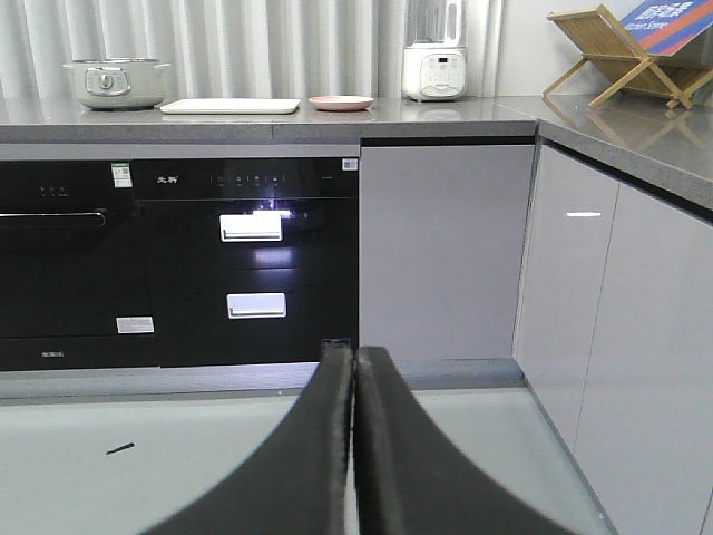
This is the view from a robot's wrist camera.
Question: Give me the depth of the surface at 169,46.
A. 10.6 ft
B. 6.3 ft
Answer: B.

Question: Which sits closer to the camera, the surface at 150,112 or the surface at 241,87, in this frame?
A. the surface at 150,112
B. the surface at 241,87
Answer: A.

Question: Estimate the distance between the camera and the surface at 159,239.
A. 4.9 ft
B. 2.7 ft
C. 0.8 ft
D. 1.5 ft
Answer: A.

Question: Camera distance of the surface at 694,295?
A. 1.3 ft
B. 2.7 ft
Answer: B.

